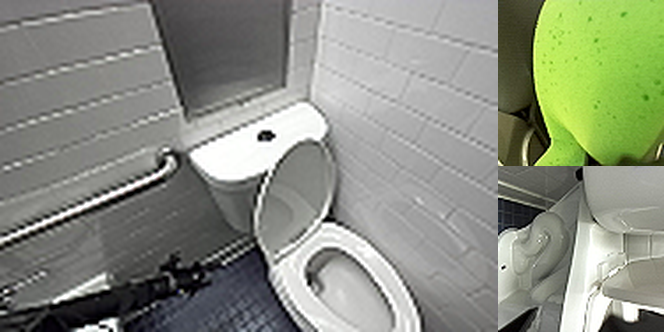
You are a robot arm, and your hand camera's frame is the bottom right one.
Need depth of the spot at (543, 223) from the camera.
A) 140 cm
B) 33 cm
C) 54 cm
D) 87 cm
Answer: C
What's the distance from my viewpoint to the spot at (590, 308)?
A) 35 cm
B) 22 cm
Answer: A
Need to know the nearer one: the spot at (544, 283) or the spot at (509, 271).
A) the spot at (544, 283)
B) the spot at (509, 271)
Answer: A
Along the camera's optical axis, how much farther is the toilet at (541, 255) than the spot at (595, 248)?
A) 5 cm
B) 17 cm
C) 31 cm
D) 10 cm
Answer: B
farther from camera: the spot at (525, 198) than the spot at (551, 315)?
A) No
B) Yes
Answer: B
